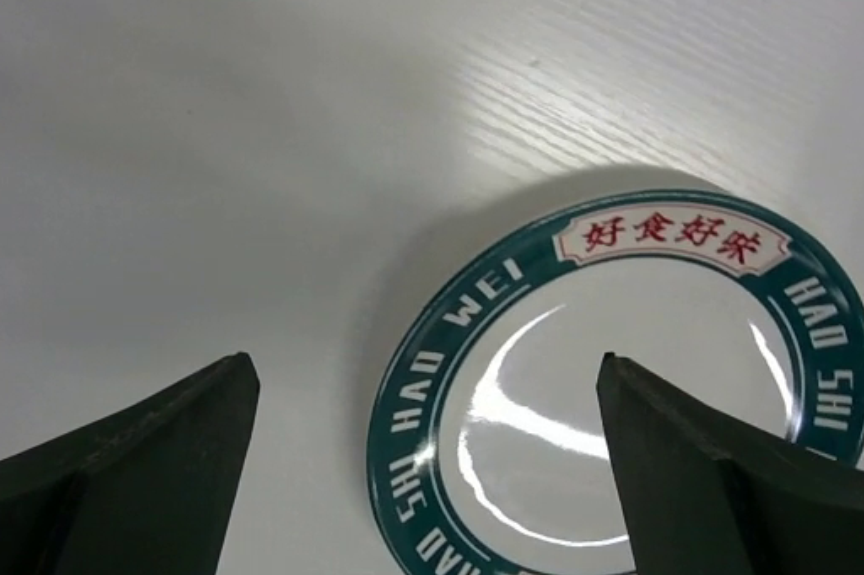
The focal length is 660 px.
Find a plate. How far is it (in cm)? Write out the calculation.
Position in the image: (696, 284)
Edge pixels: (407, 573), (811, 238)
Size in the image = √((811 - 407)² + (573 - 238)²) = 525 px
Physical size ≈ 17.0 cm
Distance = focal length · physical size / size in the image = 660 · 17.0 / 525 = 21.4 cm
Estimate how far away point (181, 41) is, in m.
0.177
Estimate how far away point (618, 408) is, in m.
0.128
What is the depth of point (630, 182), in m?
0.203
